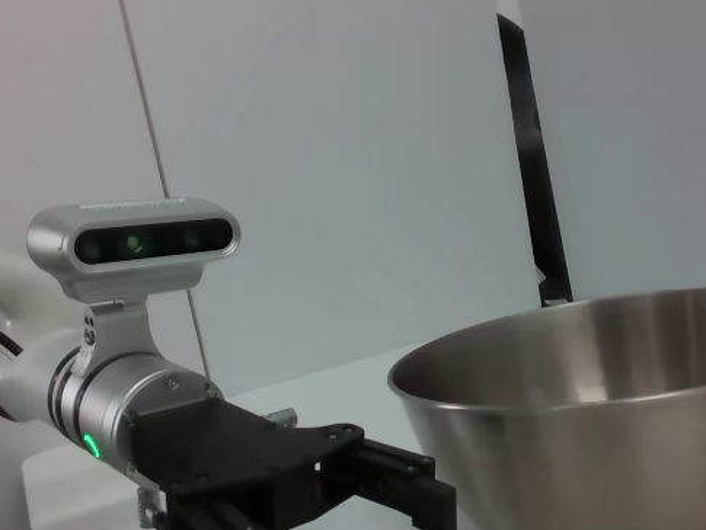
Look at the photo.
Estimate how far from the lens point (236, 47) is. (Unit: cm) Around 83.9 centimetres
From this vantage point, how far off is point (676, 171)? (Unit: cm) Around 78.3 centimetres
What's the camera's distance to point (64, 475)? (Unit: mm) Around 730 millimetres
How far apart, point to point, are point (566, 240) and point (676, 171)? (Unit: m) Around 0.179 metres
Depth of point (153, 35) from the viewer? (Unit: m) Around 0.811 metres
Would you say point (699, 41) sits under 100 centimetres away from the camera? Yes
